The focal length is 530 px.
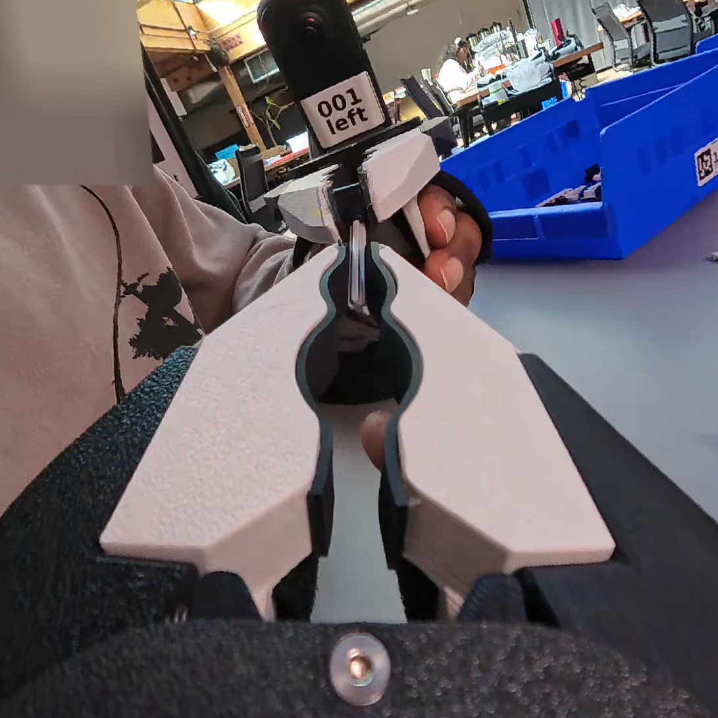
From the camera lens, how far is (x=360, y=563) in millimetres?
246

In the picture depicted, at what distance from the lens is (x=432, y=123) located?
0.224m

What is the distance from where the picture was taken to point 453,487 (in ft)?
0.240

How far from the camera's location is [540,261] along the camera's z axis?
468mm

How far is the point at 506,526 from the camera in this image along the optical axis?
6.9cm

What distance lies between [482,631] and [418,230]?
15.5 centimetres

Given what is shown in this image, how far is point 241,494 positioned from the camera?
0.073 metres

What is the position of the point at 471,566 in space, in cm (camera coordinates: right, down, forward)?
(1.5, 2.6, 7.2)

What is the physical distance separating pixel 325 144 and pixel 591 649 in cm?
28.0

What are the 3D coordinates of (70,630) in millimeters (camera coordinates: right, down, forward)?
(-30, 28, 60)

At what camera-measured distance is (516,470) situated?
7.5 cm

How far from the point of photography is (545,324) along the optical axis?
14.33 inches

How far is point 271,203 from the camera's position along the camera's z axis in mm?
218

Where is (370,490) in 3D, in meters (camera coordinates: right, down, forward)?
(0.006, 0.066, 0.286)

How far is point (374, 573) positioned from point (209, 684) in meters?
0.195
